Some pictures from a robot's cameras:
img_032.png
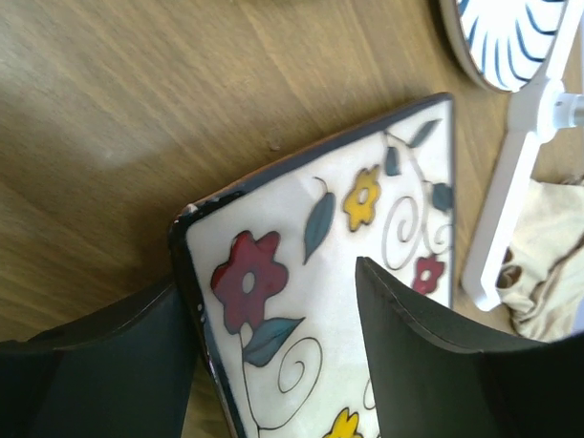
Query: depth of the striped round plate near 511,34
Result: 28.5 cm
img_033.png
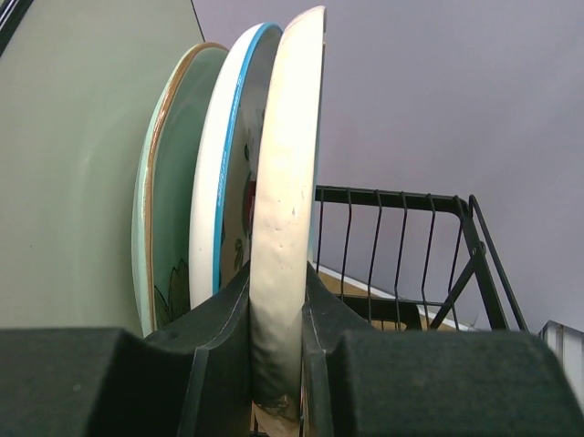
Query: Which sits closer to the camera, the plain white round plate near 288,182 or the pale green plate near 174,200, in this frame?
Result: The plain white round plate
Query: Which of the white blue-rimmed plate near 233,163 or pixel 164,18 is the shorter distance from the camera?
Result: The white blue-rimmed plate near 233,163
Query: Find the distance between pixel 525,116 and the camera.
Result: 35.3 cm
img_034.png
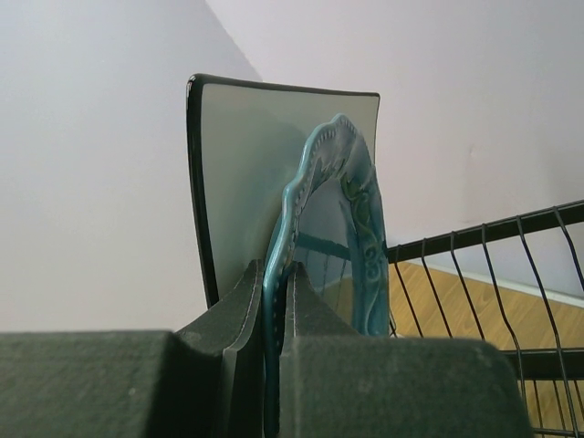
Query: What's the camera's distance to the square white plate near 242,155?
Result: 13.4 cm
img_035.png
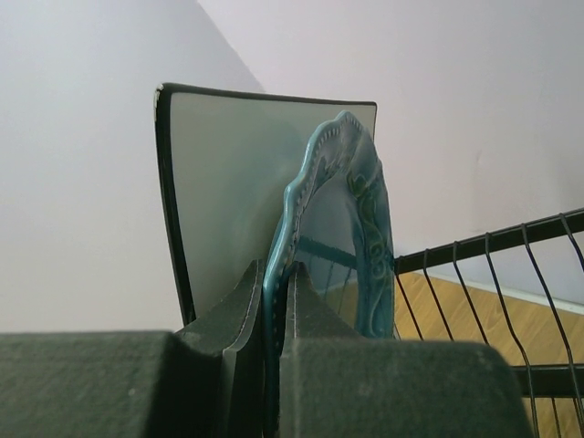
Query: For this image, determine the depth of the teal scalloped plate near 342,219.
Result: 19.4 cm
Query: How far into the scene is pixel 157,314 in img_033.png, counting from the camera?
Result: 12.2 cm
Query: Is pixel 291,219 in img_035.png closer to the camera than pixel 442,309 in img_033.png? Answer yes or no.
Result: Yes
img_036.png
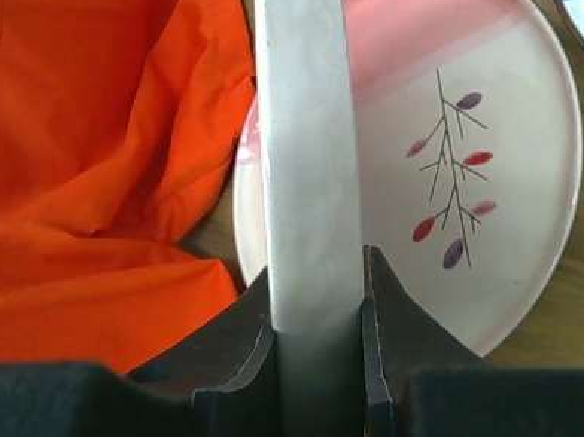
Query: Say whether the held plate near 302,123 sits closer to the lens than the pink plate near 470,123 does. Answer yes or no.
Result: Yes
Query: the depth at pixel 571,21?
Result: 20.8 cm
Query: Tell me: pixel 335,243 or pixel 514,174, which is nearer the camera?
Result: Pixel 335,243
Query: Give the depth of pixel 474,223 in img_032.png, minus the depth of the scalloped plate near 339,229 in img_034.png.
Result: 13.4 cm
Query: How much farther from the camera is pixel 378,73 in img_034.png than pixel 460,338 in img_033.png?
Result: 42.2 cm
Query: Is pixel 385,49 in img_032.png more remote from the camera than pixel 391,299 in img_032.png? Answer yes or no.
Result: Yes
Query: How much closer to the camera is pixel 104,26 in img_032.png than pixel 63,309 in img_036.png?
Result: 18.3 cm
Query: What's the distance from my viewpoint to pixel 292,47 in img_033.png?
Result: 10.6 cm
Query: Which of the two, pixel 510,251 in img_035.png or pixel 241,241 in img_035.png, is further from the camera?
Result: Pixel 510,251 in img_035.png
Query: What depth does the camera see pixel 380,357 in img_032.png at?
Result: 11.1 cm
